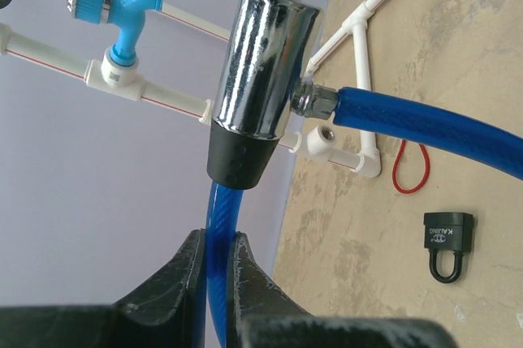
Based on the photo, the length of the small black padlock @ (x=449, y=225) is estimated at 86 mm.
